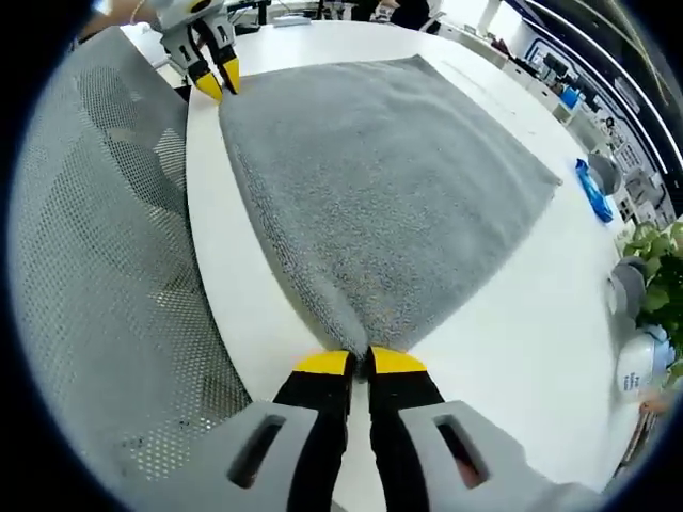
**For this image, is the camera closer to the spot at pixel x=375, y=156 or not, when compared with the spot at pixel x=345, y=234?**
no

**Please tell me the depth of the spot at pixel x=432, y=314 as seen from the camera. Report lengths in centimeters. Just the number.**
13.7

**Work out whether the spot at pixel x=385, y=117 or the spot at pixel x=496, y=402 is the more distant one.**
spot at pixel x=385, y=117

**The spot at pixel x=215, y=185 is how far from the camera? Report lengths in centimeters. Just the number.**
15.1

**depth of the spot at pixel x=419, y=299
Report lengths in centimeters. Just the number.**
14.0

